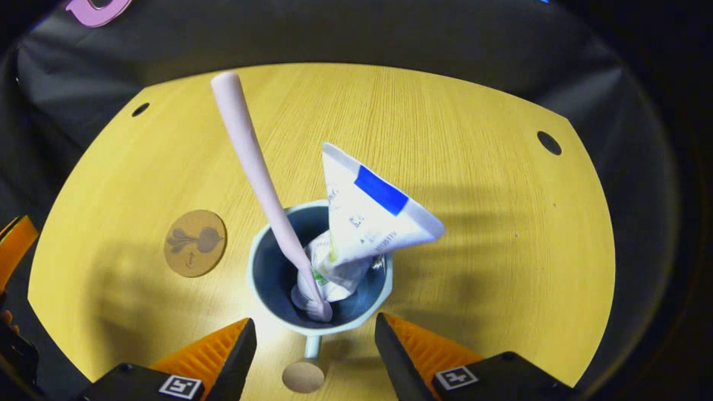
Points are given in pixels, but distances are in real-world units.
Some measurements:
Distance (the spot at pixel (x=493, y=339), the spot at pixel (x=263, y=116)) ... 15.9 inches.
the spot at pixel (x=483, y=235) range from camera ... 8.7 inches.
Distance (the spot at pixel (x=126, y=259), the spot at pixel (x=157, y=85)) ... 21.6 inches.
